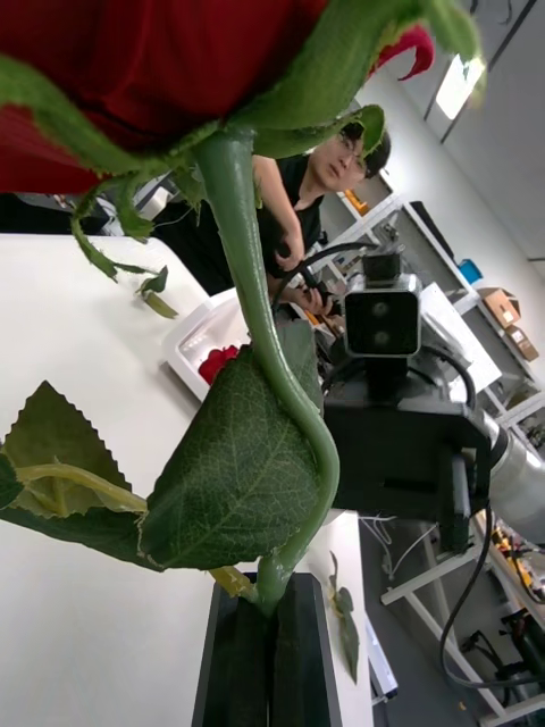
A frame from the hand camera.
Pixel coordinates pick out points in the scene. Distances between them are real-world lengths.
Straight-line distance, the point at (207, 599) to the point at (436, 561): three hundred fifty-eight centimetres.
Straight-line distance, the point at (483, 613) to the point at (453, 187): four hundred sixty-four centimetres.
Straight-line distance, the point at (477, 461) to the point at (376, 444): five centimetres.
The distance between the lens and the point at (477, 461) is twenty-three centimetres.
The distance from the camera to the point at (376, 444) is twenty-five centimetres.
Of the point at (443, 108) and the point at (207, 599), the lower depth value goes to the point at (207, 599).
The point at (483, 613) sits three hundred ninety-two centimetres from the camera.
